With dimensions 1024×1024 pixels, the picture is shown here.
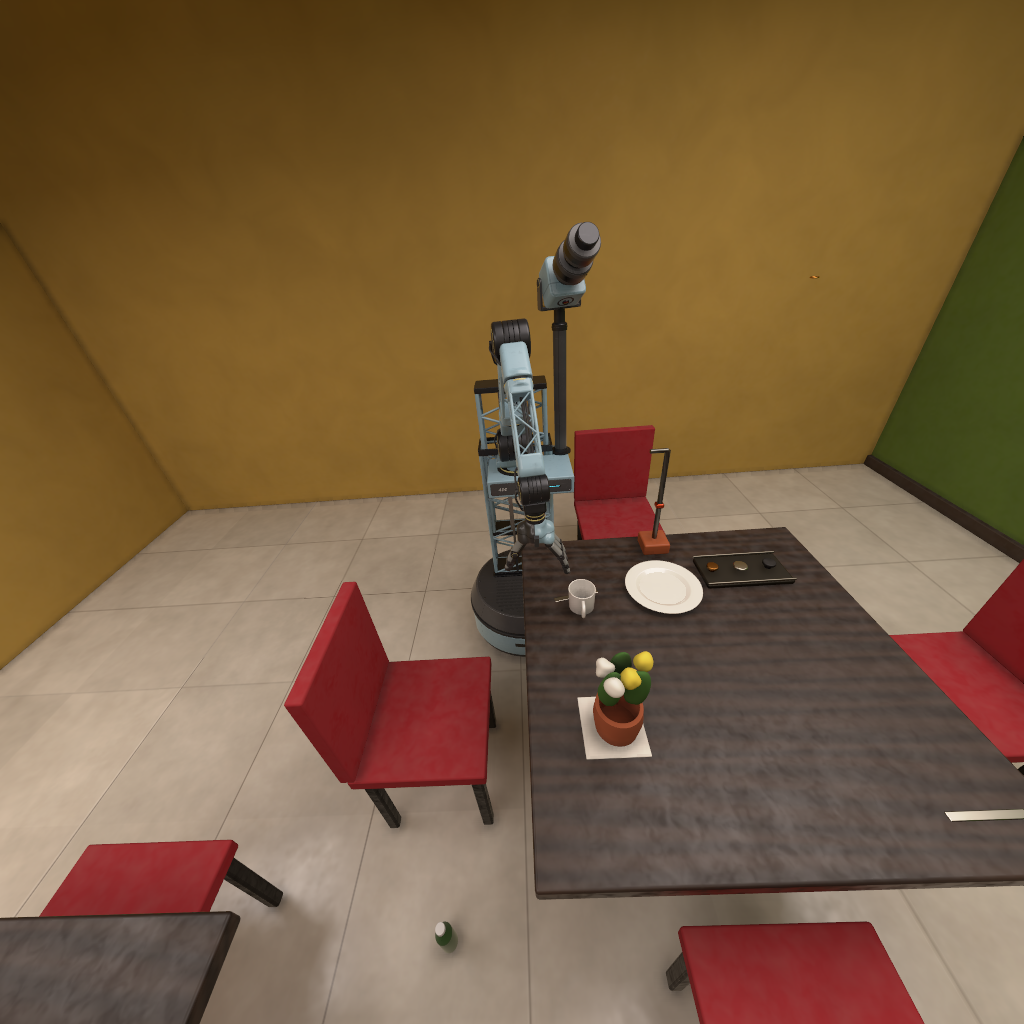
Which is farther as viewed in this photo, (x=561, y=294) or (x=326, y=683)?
(x=561, y=294)

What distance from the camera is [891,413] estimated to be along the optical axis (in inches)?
123.61

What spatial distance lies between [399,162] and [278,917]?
11.489 ft

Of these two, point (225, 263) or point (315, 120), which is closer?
point (315, 120)

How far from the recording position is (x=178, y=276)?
2595mm

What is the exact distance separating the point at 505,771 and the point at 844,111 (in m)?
3.79

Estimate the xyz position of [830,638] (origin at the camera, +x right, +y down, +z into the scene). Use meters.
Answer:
(0.962, 0.382, 1.203)

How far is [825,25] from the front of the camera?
6.556ft

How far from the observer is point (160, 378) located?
2963mm

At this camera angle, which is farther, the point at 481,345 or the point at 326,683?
the point at 481,345

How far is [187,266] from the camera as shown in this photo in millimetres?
2564

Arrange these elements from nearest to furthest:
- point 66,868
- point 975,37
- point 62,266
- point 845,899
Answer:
point 845,899
point 66,868
point 975,37
point 62,266

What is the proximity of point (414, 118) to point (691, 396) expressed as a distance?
8.072 feet

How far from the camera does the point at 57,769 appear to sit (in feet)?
5.92

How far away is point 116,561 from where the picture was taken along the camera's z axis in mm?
2974

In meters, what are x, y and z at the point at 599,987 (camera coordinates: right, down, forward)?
(0.256, 1.389, 1.163)

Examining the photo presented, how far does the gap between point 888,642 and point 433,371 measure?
2.83 m

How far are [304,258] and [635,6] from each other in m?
2.20

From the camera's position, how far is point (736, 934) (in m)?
0.92

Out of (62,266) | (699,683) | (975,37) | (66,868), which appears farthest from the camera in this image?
(62,266)

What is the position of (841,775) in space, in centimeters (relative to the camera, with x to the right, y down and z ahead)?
(75.4, 60.3, 91.0)

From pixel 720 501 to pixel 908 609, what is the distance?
124.8 centimetres

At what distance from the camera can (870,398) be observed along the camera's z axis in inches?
121.29
